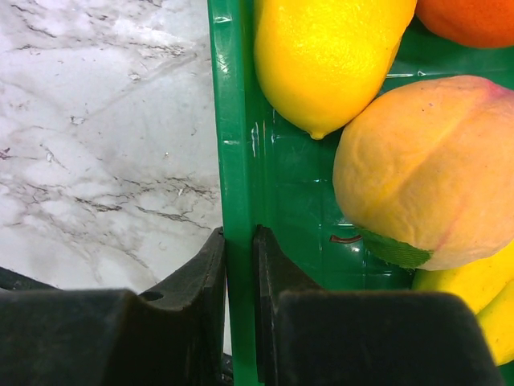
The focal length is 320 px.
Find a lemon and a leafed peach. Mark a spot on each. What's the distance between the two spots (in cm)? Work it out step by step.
Lemon: at (322, 55), depth: about 11.2 cm
Leafed peach: at (426, 168), depth: about 10.8 cm
Offset across the image: about 5.3 cm
Depth offset = 11.2 - 10.8 = 0.4 cm
Total distance = sqrt(offset across the image^2 + depth offset^2) = sqrt(5.3^2 + 0.4^2) = 5.3 cm
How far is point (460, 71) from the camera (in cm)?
15.7
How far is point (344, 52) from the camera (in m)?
0.111
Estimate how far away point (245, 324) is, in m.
0.134
